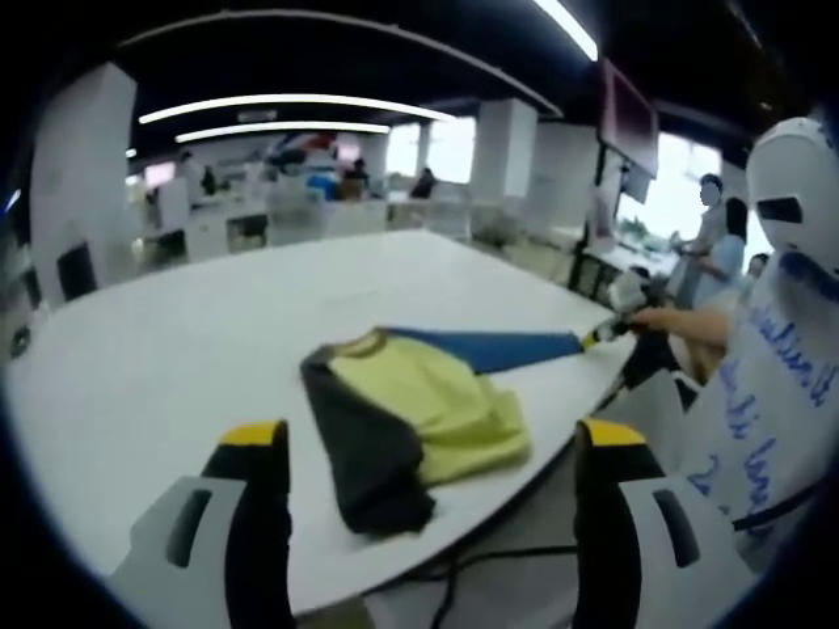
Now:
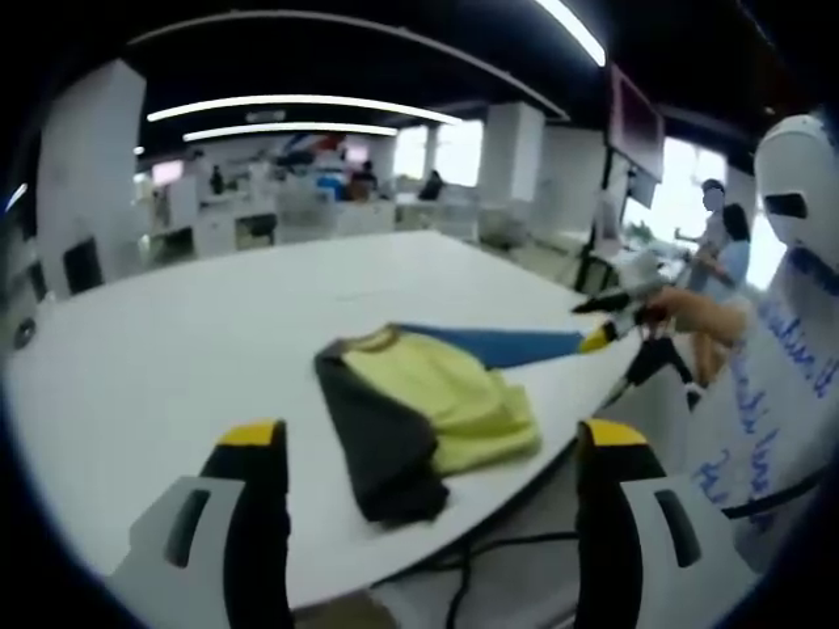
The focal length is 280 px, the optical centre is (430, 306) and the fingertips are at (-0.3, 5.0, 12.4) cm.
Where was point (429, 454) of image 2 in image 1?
[415, 463]
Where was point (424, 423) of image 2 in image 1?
[410, 432]
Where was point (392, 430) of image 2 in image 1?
[378, 439]
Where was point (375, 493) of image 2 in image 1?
[361, 503]
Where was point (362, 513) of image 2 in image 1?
[346, 524]
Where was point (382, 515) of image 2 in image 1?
[366, 527]
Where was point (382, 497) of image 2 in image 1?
[366, 508]
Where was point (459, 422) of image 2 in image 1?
[446, 430]
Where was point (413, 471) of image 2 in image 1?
[400, 480]
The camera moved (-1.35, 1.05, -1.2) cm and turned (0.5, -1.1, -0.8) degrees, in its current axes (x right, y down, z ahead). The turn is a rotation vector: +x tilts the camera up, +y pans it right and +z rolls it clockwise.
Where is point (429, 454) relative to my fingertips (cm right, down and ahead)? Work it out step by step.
In image 1: (415, 463)
Lens distortion: too large to triangulate
Depth ≈ 28.0 cm
Right of the camera ≈ -0.2 cm
Down from the camera ≈ 16.4 cm
Offset = (right, down, depth) - fingertips = (-0.2, 16.4, 28.0) - (-0.3, 5.0, 12.4) = (0.1, 11.4, 15.6) cm
Between the fingers? no
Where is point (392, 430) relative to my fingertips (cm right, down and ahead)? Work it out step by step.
In image 1: (378, 439)
Lens distortion: too large to triangulate
Depth ≈ 31.6 cm
Right of the camera ≈ -4.7 cm
Down from the camera ≈ 15.1 cm
Offset = (right, down, depth) - fingertips = (-4.7, 15.1, 31.6) - (-0.3, 5.0, 12.4) = (-4.4, 10.1, 19.2) cm
Between the fingers? no
